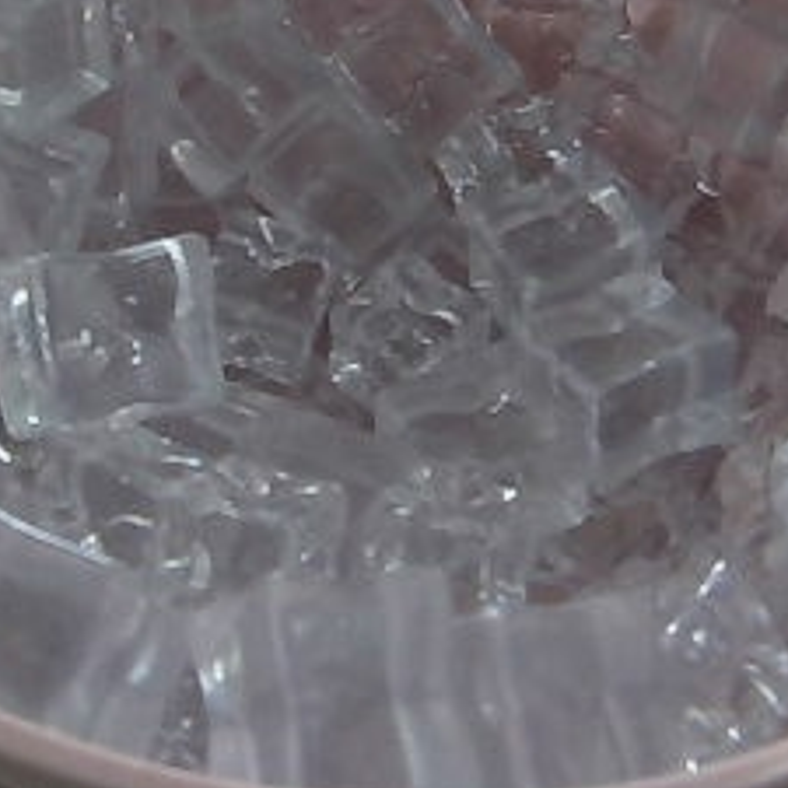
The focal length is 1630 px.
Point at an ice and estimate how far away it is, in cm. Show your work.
Position in the image: (99, 337)
Endpoints: (93, 253), (117, 419)
Apparent span = sqrt((117 - 93)^2 + (419 - 253)^2) = 168 px
Real span: about 2.2 cm
Depth = focal length * real span / apparent span = 1630 * 2.2 / 168 = 21.3 cm
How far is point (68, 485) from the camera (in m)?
0.196
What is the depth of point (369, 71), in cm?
26.2
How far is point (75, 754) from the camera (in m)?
0.143
